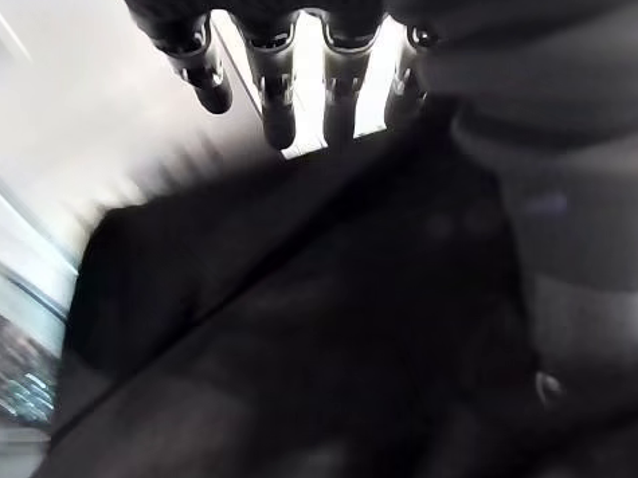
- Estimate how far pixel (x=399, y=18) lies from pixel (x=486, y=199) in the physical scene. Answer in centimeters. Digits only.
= 7.8
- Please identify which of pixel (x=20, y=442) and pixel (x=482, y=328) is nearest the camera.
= pixel (x=482, y=328)
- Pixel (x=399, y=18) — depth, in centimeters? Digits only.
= 6.6
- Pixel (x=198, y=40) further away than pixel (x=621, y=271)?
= yep
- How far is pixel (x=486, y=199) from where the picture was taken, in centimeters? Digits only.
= 12.9
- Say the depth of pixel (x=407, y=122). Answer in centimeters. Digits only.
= 14.2
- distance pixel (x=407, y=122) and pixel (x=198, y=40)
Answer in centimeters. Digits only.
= 7.0
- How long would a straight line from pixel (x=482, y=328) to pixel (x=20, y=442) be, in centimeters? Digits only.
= 49.9
